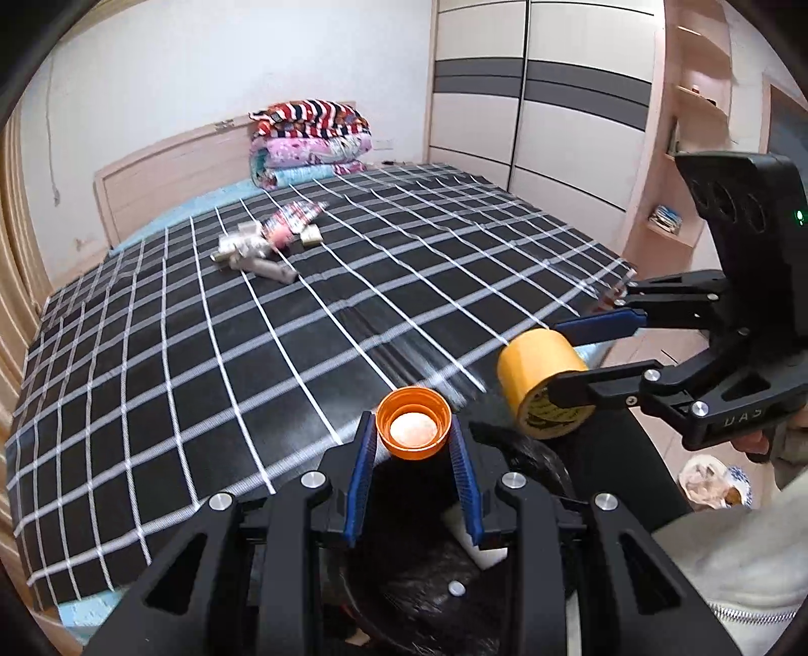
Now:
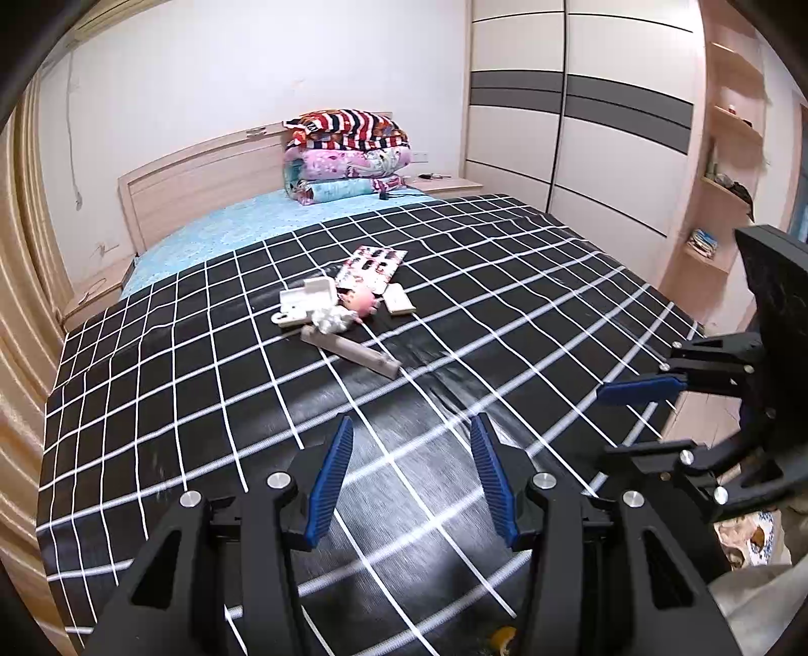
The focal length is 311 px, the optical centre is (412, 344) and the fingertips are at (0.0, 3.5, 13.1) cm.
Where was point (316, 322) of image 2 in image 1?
[239, 249]
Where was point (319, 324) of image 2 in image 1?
[241, 250]
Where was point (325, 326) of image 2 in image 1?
[245, 250]
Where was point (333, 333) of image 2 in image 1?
[251, 256]
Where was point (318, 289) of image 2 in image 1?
[249, 233]
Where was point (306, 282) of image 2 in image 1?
[240, 228]
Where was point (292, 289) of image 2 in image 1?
[229, 235]
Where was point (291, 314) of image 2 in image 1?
[226, 252]
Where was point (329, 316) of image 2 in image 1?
[248, 243]
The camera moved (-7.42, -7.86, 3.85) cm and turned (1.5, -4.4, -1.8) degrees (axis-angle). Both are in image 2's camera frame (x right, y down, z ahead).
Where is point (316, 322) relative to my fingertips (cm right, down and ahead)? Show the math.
Same point in image 1: (239, 249)
Lens distortion: too large to triangulate
Estimated depth ≈ 25.2 cm
Right of the camera ≈ -8.0 cm
Down from the camera ≈ -1.9 cm
From the fingertips = (right, down, depth) - fingertips = (-8.0, -1.9, 25.2) - (0.0, 3.5, 13.1) = (-8.0, -5.4, 12.1) cm
Between the fingers? no
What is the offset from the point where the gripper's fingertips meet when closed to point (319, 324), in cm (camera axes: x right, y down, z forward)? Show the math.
Same point in image 1: (241, 250)
Lens distortion: too large to triangulate
Estimated depth ≈ 25.1 cm
Right of the camera ≈ -7.7 cm
Down from the camera ≈ -1.7 cm
From the fingertips = (right, down, depth) - fingertips = (-7.7, -1.7, 25.1) - (0.0, 3.5, 13.1) = (-7.7, -5.2, 12.0) cm
Between the fingers? no
